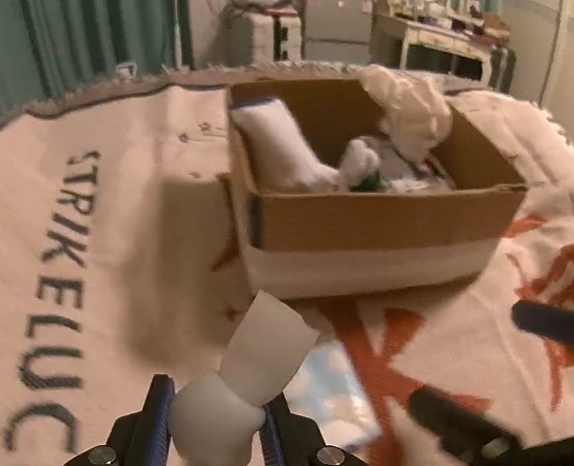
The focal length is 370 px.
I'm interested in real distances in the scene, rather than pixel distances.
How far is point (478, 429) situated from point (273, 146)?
21.5 centimetres

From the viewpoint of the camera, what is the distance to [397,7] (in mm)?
1826

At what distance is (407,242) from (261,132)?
4.89 inches

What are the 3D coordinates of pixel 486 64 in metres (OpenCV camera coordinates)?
(1.345, -1.135, 1.964)

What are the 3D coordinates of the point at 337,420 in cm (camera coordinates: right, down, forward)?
(3.4, 10.9, 19.8)

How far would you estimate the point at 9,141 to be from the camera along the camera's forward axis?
0.37 metres

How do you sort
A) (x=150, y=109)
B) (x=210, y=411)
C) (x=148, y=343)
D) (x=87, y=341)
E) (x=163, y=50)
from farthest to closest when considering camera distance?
(x=163, y=50) → (x=150, y=109) → (x=148, y=343) → (x=87, y=341) → (x=210, y=411)

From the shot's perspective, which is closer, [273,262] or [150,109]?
[273,262]

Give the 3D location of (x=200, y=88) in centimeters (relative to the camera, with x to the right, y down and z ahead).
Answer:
(-12.2, -22.7, 52.4)

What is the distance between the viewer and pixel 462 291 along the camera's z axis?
29.2 cm

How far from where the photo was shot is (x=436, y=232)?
233mm

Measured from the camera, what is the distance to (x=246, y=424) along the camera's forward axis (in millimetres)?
88

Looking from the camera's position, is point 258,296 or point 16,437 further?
point 16,437

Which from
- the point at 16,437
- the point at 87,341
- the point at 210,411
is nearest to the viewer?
the point at 210,411

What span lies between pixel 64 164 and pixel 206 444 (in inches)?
15.67

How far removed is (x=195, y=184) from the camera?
0.36m

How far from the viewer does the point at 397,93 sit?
0.30 m

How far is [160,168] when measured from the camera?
374 mm

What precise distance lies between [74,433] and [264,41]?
1.81 meters

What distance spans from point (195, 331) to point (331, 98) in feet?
0.83

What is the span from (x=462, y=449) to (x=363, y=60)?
207.3 centimetres

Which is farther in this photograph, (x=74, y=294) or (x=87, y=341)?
(x=74, y=294)

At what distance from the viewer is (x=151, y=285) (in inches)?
11.04
